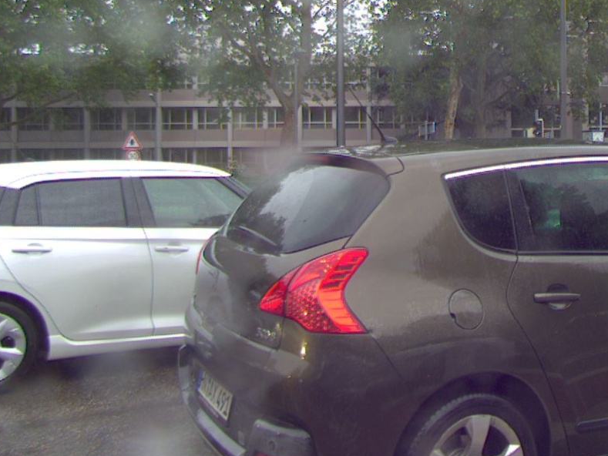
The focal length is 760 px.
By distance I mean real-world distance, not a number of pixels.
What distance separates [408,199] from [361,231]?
0.26 meters

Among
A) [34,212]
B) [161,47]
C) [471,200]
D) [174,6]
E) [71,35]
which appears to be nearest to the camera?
[471,200]

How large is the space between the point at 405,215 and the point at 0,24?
184 ft

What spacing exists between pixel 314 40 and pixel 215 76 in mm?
7321

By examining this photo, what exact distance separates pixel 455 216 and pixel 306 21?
3600cm

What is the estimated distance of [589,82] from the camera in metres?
47.4

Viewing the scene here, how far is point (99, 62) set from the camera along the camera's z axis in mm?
51927

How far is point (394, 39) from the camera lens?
4248 cm

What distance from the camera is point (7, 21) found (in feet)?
152

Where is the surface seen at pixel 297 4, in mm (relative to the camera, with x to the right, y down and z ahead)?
(-237, -10243, 36008)

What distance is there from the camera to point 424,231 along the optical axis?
2842 mm

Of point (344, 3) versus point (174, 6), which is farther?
point (344, 3)

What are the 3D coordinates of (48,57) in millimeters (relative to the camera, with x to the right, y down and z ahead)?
(-14708, -9680, 46794)

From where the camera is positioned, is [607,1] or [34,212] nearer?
[34,212]

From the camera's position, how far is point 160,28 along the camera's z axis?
3792 centimetres

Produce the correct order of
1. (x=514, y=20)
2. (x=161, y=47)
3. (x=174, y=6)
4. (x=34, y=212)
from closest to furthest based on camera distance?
(x=34, y=212) → (x=514, y=20) → (x=174, y=6) → (x=161, y=47)

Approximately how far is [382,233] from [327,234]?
21cm

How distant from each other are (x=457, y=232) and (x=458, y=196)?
0.45 feet

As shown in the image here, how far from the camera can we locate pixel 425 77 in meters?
44.1

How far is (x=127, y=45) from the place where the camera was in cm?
5005

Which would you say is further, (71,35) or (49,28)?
(71,35)

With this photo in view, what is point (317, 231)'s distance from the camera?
278 centimetres

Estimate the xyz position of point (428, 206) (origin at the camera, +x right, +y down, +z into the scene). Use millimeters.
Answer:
(478, -76, 2865)
